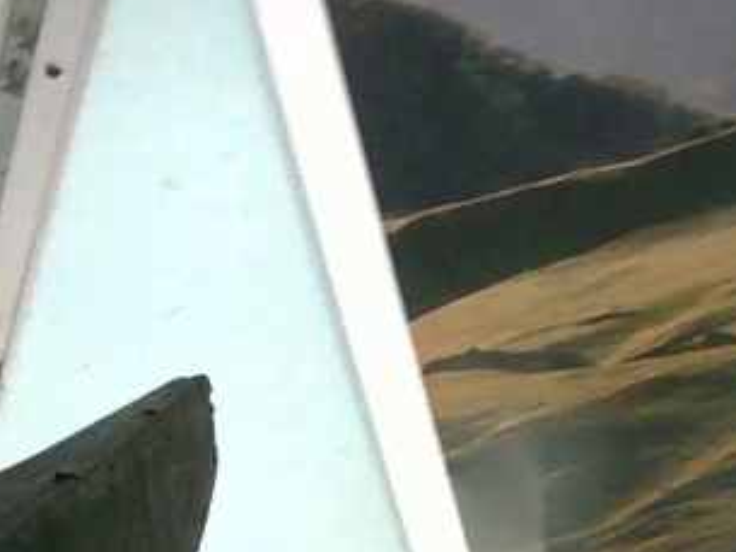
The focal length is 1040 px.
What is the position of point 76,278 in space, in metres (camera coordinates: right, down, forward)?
(-0.061, 0.000, 0.235)

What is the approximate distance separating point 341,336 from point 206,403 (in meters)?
0.08

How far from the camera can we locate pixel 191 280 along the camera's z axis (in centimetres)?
23.0

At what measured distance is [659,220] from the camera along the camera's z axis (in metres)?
0.20

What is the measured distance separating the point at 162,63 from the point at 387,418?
0.09 m

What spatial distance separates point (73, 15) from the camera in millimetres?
210

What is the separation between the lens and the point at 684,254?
203 millimetres

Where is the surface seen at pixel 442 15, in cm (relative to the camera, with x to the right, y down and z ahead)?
(1.5, -4.9, 19.4)

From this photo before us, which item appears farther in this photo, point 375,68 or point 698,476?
point 698,476

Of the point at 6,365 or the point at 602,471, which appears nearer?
the point at 602,471

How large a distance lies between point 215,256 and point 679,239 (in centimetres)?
9.7

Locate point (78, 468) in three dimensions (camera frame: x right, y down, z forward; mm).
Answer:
(-29, 20, 111)

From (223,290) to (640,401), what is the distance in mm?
93

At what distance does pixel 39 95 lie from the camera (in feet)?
0.72

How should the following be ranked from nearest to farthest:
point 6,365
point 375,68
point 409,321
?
point 375,68 → point 409,321 → point 6,365

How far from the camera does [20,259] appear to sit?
23.7 centimetres

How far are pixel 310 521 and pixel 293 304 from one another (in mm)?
57

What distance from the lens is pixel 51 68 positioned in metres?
0.22

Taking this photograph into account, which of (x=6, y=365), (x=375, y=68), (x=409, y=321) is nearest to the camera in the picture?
(x=375, y=68)

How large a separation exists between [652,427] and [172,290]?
10.8 centimetres

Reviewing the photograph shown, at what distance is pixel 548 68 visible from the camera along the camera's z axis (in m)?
0.19

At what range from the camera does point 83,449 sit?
0.12 meters

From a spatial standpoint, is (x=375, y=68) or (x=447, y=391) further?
(x=447, y=391)
